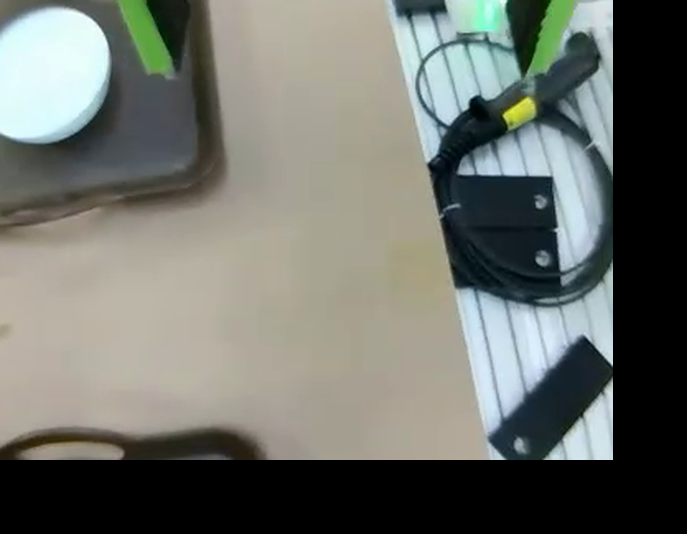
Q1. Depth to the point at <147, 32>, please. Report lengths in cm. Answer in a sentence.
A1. The photo places the point at <147, 32> at a depth of 11.7cm.

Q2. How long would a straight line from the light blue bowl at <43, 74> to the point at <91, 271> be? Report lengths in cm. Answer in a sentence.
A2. The point at <91, 271> lies at a distance from the light blue bowl at <43, 74> of about 15.7cm.

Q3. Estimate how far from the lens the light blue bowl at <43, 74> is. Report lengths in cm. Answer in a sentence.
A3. From the viewpoint of this photo, the light blue bowl at <43, 74> is 42.6cm away.

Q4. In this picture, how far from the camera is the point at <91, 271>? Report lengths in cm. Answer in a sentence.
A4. From the lens, the point at <91, 271> is about 44.6cm away.

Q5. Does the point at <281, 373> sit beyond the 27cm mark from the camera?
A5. yep

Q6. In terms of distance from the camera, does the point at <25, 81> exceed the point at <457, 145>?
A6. nope

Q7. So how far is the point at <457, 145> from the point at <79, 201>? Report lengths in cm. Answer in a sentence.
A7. As the crow flies, the point at <457, 145> to the point at <79, 201> is 37.8cm.

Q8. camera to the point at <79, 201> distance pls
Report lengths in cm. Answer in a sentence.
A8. Along the camera's viewing axis, the point at <79, 201> is 45.7cm out.

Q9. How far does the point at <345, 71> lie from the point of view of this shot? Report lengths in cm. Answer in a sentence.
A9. The distance from the camera to the point at <345, 71> is 49.5cm.

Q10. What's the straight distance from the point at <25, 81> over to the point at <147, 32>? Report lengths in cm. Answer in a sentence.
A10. The direct distance between the point at <25, 81> and the point at <147, 32> works out to 36.9cm.

